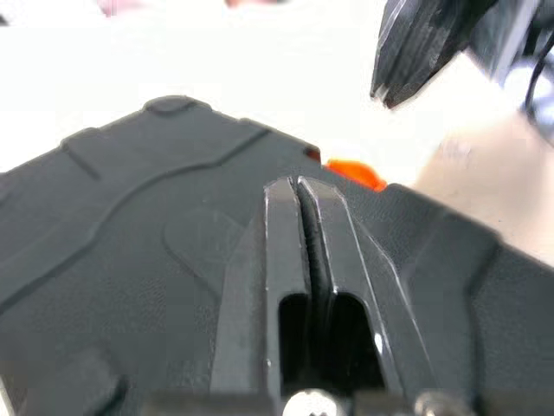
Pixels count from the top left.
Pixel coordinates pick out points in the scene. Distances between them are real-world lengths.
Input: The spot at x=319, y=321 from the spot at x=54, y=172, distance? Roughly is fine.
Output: 0.18 m.
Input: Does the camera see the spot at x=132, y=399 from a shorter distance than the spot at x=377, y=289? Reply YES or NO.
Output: NO.
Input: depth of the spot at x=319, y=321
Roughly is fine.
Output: 0.06 m.
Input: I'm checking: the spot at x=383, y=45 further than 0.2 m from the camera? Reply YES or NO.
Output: NO.
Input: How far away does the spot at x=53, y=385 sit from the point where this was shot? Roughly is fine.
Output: 0.10 m.
